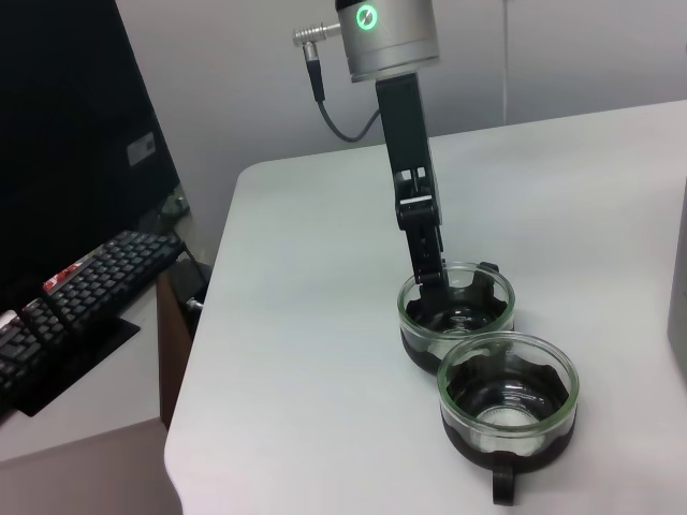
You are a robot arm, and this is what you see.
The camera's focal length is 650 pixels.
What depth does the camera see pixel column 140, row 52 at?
I'd estimate 29.0 inches.

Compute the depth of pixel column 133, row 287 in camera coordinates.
The depth is 35.8 inches.

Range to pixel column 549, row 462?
Estimated at 14.0 inches.

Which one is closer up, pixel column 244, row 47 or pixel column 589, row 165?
The closer one is pixel column 589, row 165.

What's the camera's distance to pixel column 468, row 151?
26.6 inches, roughly.

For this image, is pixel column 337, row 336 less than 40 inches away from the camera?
Yep

